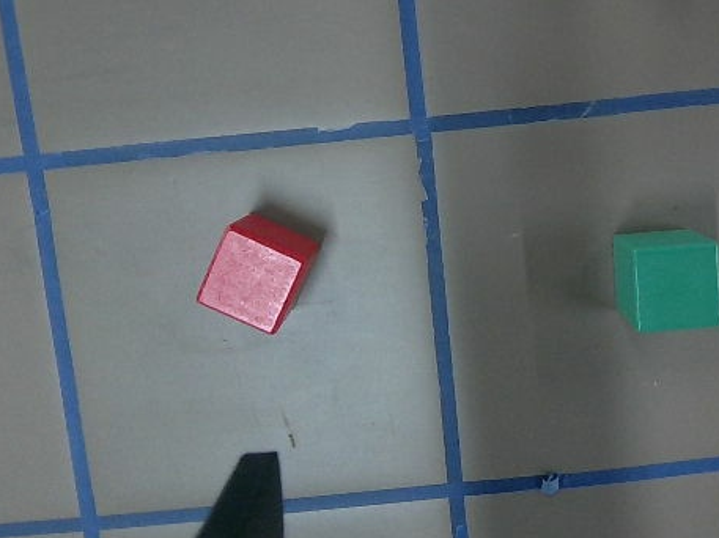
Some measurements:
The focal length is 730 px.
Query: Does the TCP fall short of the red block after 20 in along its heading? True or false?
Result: False.
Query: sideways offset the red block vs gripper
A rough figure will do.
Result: 5 in left.
